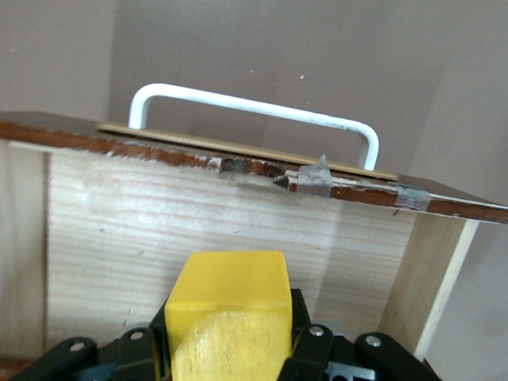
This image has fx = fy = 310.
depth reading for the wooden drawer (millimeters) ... 242
